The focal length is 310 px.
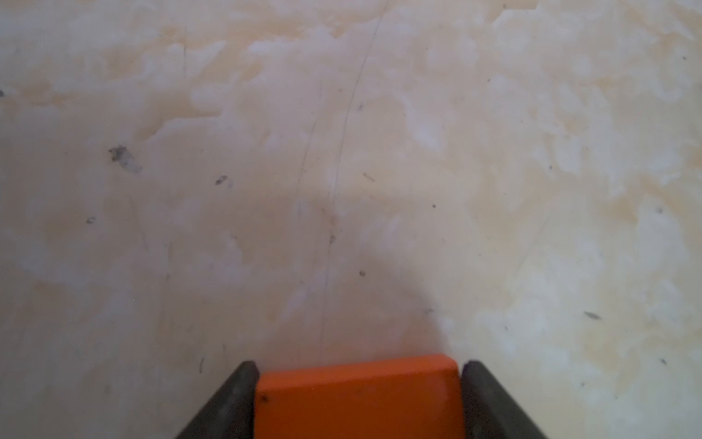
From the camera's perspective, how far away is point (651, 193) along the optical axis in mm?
135

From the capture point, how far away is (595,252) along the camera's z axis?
0.126 m

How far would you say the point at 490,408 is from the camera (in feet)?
0.246

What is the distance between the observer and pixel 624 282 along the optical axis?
4.96 inches

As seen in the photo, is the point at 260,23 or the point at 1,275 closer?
the point at 1,275

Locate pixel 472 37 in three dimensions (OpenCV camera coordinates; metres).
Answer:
(0.055, -0.076, 0.134)

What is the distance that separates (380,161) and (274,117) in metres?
0.043

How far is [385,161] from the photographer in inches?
4.70

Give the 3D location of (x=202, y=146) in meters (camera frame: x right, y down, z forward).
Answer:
(-0.053, -0.025, 0.111)

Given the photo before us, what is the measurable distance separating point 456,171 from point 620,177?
78 mm

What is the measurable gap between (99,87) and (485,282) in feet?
0.507

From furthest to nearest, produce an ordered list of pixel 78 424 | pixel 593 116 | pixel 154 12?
pixel 593 116 > pixel 154 12 > pixel 78 424

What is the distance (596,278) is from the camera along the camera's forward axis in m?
0.124

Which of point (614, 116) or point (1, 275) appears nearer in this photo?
point (1, 275)

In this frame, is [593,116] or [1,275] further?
[593,116]

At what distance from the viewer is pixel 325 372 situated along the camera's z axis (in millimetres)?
99

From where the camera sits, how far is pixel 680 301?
128mm

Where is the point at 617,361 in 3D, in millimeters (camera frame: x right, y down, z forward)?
(104, 52, 120)

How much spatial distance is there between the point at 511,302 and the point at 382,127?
80mm

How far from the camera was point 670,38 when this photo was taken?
0.496 ft

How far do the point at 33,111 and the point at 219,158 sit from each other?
0.201 feet

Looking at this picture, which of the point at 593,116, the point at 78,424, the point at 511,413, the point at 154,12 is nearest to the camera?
the point at 511,413
